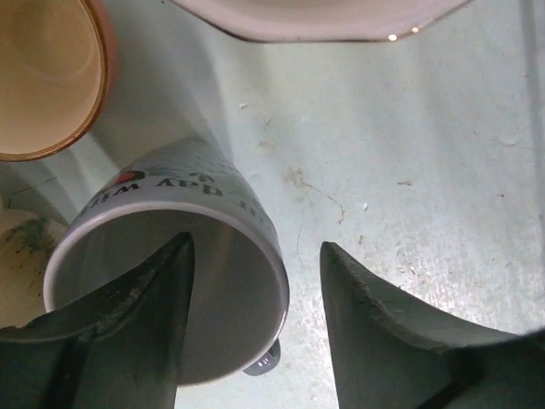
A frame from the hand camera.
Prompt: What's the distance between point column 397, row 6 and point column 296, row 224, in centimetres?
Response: roughly 15.0 centimetres

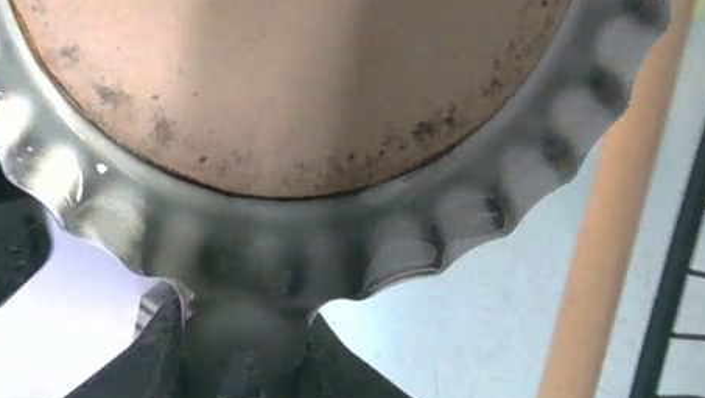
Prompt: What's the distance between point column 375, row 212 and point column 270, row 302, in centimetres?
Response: roughly 2.2 centimetres

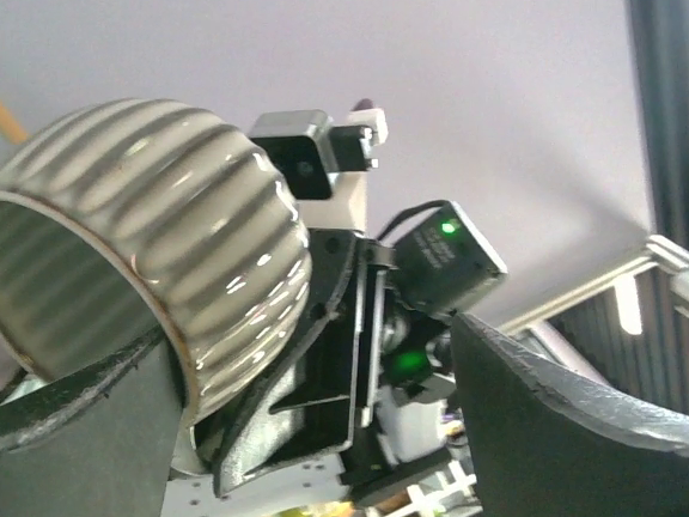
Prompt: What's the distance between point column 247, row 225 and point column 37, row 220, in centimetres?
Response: roughly 6.6 centimetres

